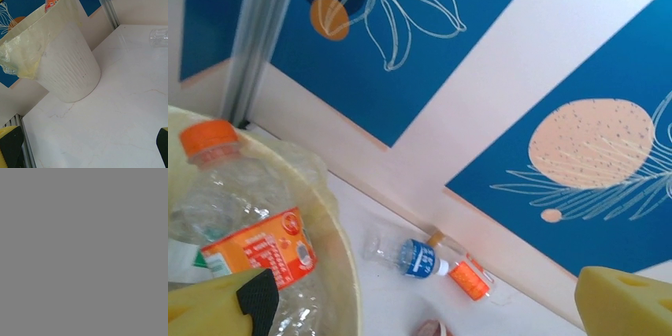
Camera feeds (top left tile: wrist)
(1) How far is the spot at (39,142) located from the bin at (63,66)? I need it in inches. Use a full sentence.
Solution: Between the spot at (39,142) and the bin at (63,66), the distance is 11.3 in.
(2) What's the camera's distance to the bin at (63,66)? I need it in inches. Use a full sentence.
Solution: The distance from the camera to the bin at (63,66) is 16.3 in.
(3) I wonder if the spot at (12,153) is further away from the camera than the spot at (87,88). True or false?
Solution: false
